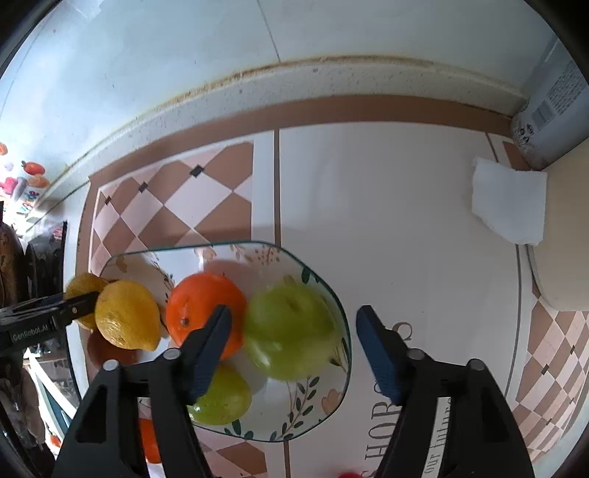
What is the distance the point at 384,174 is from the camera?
0.549 feet

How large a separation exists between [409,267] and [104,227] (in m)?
0.352

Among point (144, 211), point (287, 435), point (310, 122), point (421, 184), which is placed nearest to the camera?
point (287, 435)

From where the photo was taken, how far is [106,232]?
8.85 inches

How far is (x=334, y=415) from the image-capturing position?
149mm

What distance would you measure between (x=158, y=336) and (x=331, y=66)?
0.910 ft

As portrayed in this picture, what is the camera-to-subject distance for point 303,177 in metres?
0.180

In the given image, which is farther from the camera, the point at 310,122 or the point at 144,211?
the point at 144,211

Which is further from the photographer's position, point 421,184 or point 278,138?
point 278,138

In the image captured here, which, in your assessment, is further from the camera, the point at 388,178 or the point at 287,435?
the point at 388,178

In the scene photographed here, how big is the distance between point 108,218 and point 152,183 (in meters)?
0.096

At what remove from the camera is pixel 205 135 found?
206 mm

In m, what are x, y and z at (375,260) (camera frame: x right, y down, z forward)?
(0.061, 0.008, 0.161)

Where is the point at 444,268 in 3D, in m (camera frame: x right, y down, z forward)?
(0.119, 0.014, 0.149)

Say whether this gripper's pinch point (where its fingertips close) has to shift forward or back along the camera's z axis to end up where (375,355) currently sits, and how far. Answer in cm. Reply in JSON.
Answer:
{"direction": "back", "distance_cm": 4.6}

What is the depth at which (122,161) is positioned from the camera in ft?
0.764

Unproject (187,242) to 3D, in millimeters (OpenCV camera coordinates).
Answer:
(-98, -7, 194)

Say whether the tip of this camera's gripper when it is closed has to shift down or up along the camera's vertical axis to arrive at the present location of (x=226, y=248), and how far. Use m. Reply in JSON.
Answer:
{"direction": "up", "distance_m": 0.038}

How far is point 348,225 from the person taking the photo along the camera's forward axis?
0.168m

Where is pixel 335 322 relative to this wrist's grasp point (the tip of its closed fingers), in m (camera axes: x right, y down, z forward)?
(0.023, 0.003, -0.010)

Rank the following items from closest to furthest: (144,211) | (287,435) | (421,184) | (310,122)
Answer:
1. (287,435)
2. (421,184)
3. (310,122)
4. (144,211)

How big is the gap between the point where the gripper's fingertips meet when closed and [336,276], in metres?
0.050

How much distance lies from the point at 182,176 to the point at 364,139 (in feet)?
0.591

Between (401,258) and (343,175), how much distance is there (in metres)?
0.080

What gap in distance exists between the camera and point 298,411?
0.455 feet

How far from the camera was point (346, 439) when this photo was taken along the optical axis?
0.143m

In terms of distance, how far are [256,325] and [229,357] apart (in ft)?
0.261
